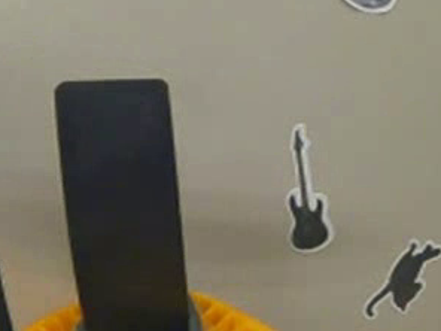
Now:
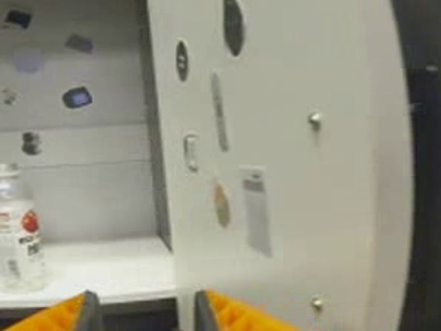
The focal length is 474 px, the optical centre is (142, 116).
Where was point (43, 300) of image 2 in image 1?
out of view
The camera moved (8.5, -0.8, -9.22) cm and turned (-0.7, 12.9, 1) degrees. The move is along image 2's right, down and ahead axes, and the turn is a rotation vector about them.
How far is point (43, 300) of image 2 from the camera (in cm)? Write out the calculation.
Same point in image 1: out of view, so can't triangulate
Depth by eye: about 49.9 cm
